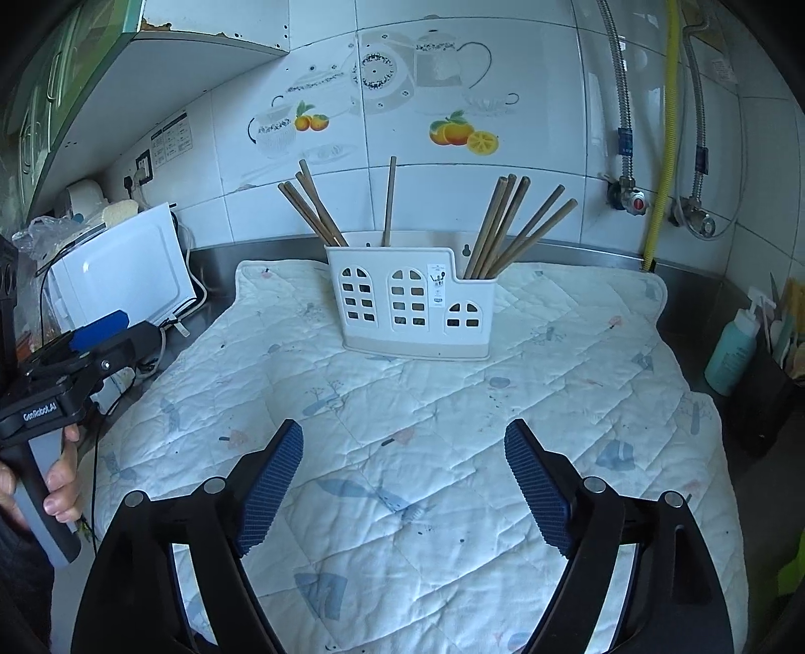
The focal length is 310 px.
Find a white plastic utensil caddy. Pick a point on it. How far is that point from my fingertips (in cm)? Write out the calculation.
Where the fingertips would meet: at (403, 427), depth ≈ 12.9 cm
White plastic utensil caddy: at (403, 301), depth ≈ 34.7 cm
Forward = object depth − fingertip depth = 34.7 − 12.9 = 21.8 cm
Right of the fingertips ≈ 0.2 cm
Down from the fingertips ≈ -8.3 cm
Distance = √(forward² + right² + down²) = √(21.8² + 0.2² + (-8.3)²) = 23.3 cm
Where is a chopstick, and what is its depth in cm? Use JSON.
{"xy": [509, 255], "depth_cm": 28.8}
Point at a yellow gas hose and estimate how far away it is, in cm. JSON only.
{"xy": [652, 223], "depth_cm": 33.1}
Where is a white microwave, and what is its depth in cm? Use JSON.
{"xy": [138, 289], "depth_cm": 43.9}
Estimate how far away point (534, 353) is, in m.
0.37
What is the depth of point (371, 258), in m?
0.33
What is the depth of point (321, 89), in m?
0.36
